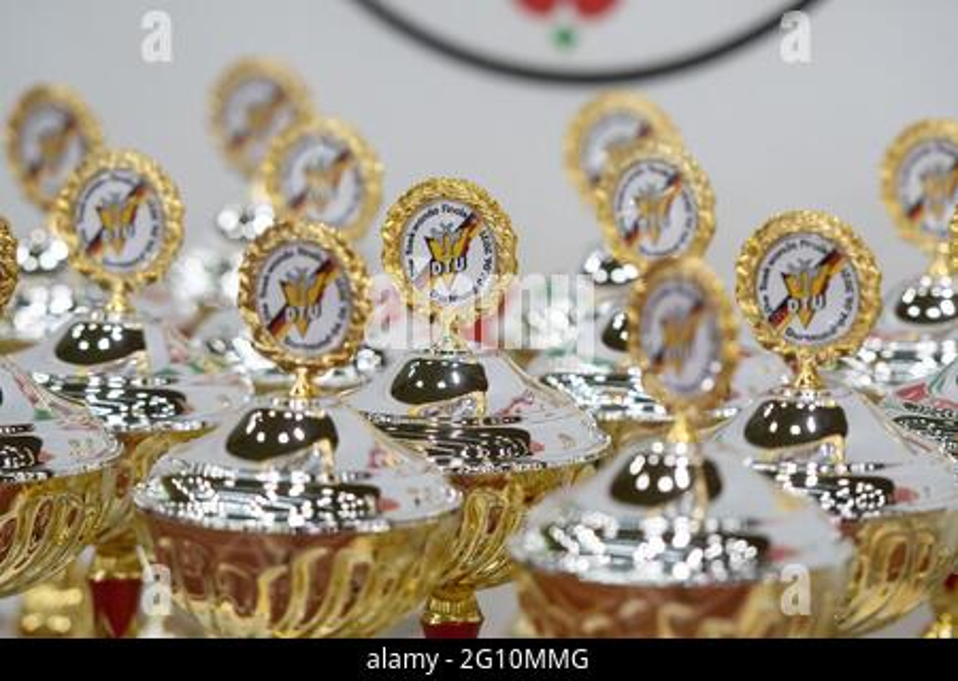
Operator: From the camera, how far is the trophy lid located at (x=680, y=471)? Write numbers in words.
Robot: four feet
Operator: Is the breadth of the gold trophy located at (x=126, y=350) smaller than 0.2 feet?
Robot: no
Operator: How about the round emblem located at (x=303, y=296), does it exceed 0.31 feet across?
Robot: no
Operator: Determine whether the trophy lid located at (x=680, y=471) is narrower than 0.18 feet.
Robot: no
